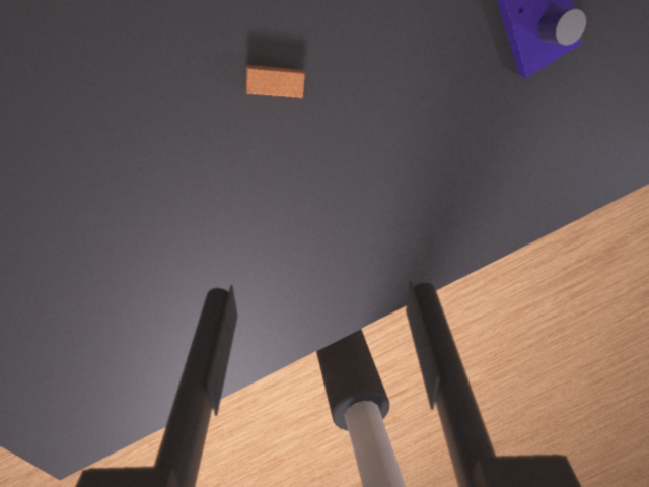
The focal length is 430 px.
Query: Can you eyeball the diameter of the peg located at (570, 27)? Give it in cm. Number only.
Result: 2.9
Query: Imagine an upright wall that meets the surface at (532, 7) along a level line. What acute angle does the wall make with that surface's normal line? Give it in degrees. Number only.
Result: 0
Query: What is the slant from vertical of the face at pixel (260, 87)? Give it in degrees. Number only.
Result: 90
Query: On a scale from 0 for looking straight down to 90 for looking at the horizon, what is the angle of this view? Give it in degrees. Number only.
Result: 33
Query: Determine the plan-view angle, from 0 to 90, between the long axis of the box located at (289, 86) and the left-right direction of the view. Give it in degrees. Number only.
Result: 7
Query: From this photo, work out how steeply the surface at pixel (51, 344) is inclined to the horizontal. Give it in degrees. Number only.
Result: 0
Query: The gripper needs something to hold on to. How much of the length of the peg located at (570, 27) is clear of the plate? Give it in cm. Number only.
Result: 2.8
